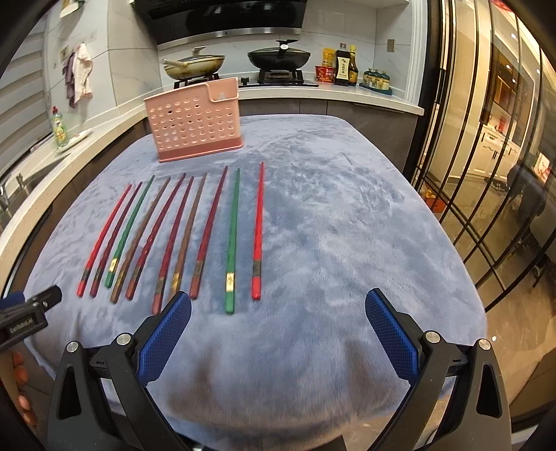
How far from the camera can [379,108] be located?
79.3cm

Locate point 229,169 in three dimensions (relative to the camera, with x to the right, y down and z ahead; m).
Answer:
(-0.082, -0.106, 0.340)

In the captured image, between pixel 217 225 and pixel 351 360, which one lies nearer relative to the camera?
pixel 351 360

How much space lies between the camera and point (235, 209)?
0.862ft

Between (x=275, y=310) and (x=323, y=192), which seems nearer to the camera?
(x=275, y=310)

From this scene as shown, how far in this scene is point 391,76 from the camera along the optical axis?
0.91 metres

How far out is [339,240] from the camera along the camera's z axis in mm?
223

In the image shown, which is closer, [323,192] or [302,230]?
[302,230]

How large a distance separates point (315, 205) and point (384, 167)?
18.6cm

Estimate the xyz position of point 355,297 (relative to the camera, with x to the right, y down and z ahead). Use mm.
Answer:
(67, 57, 175)

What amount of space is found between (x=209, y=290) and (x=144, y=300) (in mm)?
71

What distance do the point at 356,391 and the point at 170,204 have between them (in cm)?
30.8

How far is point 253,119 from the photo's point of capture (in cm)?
55.5

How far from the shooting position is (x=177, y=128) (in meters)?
0.34

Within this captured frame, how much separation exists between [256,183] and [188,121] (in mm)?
199

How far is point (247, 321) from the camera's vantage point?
16.5 centimetres

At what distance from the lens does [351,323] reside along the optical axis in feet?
0.52

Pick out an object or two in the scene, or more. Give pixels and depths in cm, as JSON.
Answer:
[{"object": "green stick", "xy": [232, 236], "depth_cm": 22.8}]
